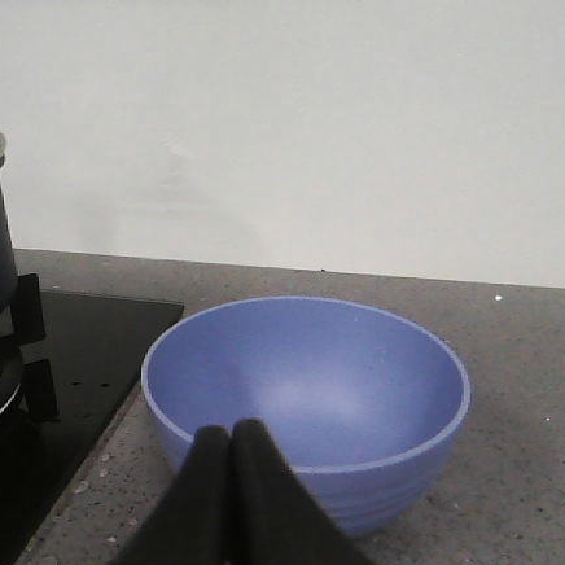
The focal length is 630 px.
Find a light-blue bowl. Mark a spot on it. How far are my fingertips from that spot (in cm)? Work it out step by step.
Where the fingertips would meet: pixel (238, 469), depth ≈ 11.7 cm
Light-blue bowl: pixel (307, 403), depth ≈ 35.7 cm
Forward = object depth - fingertip depth = 35.7 - 11.7 = 24.0 cm
Right of the fingertips ≈ 4.1 cm
Down from the fingertips ≈ 2.8 cm
Distance = sqrt(forward^2 + right^2 + down^2) = sqrt(24.0^2 + 4.1^2 + 2.8^2) = 24.5 cm
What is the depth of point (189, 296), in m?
0.53
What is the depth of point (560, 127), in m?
0.51
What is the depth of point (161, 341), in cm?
31.9
